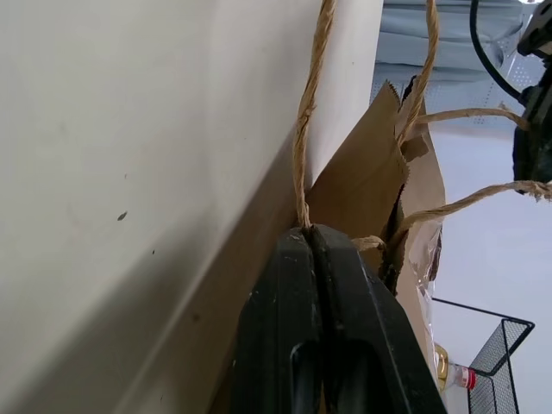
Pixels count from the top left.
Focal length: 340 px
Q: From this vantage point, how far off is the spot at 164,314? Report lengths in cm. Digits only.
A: 9.3
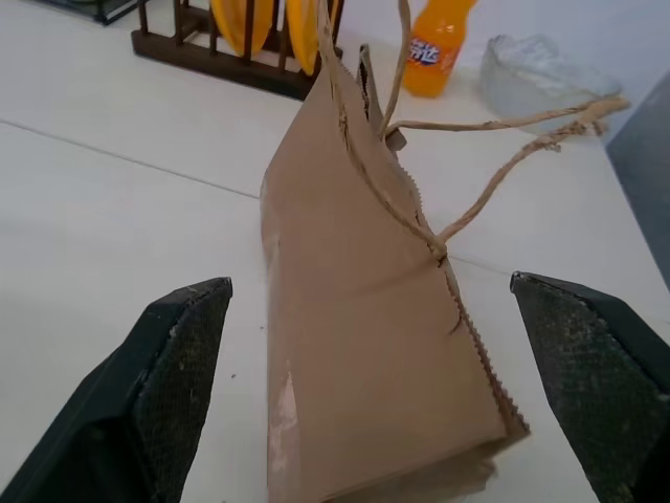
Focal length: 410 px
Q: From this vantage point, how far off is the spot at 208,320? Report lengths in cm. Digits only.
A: 8.8
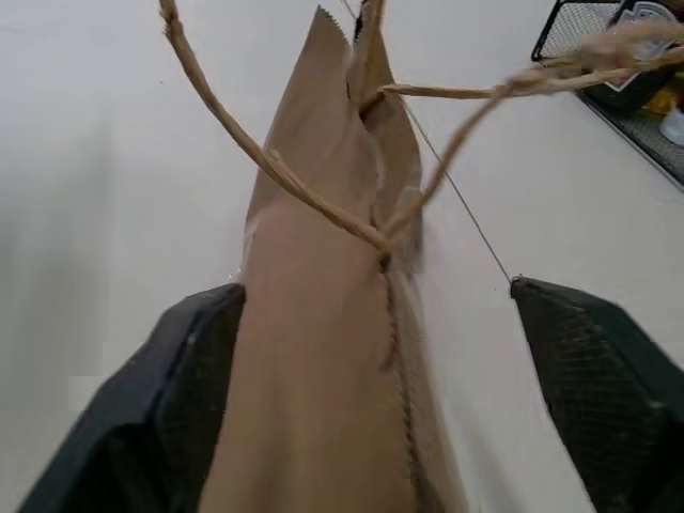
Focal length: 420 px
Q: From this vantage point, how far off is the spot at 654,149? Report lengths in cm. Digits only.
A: 38.1
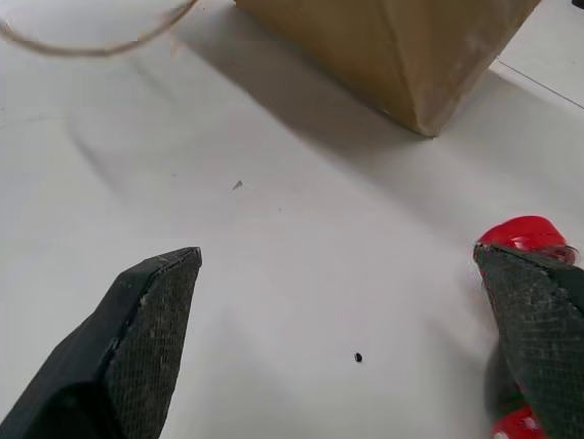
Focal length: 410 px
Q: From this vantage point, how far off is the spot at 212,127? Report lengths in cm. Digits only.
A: 21.6
